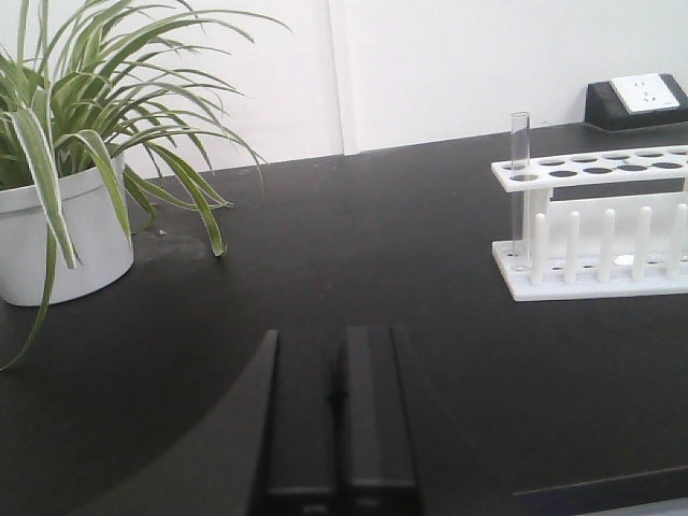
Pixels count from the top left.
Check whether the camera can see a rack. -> Yes.
